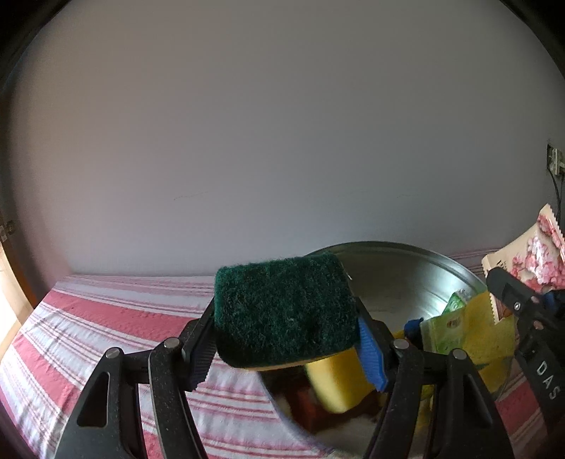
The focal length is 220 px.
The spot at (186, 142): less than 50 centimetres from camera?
yes

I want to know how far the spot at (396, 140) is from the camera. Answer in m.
0.229 metres

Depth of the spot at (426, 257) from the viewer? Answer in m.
0.226 metres

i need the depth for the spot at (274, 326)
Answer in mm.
87 millimetres

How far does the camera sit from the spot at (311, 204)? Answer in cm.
27.8 centimetres

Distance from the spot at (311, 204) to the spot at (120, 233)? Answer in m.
0.330 metres

